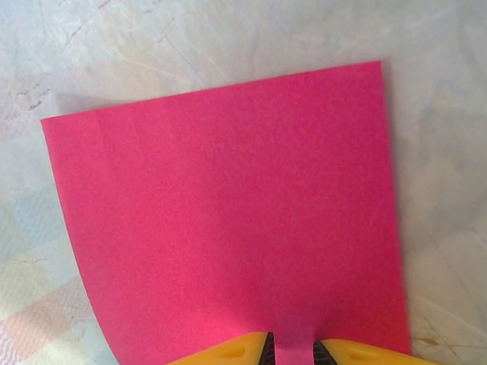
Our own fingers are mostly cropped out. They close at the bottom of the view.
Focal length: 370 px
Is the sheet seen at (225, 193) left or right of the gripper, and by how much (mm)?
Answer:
17 left
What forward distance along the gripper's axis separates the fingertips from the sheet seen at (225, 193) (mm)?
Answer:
7
